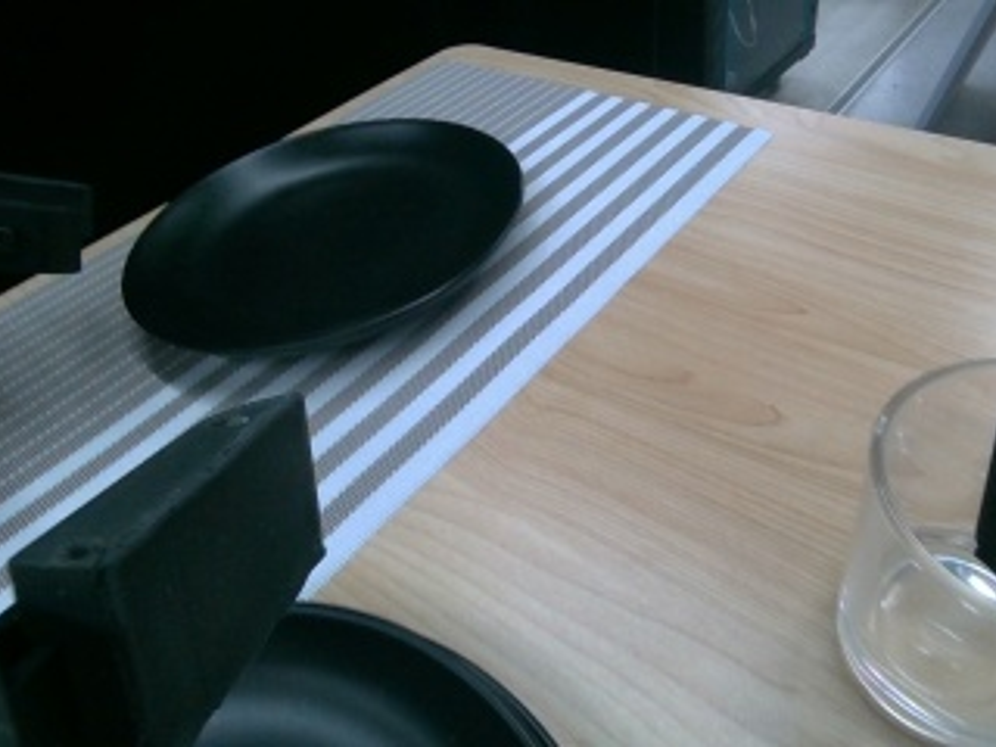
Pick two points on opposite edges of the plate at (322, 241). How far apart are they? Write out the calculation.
Physical size ≈ 20.6 cm
Edges: (121, 290), (520, 190)
Apparent size = √((520 − 121)² + (290 − 190)²) = 411 px
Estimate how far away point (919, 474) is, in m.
0.18
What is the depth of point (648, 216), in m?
0.38
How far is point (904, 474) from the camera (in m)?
0.18
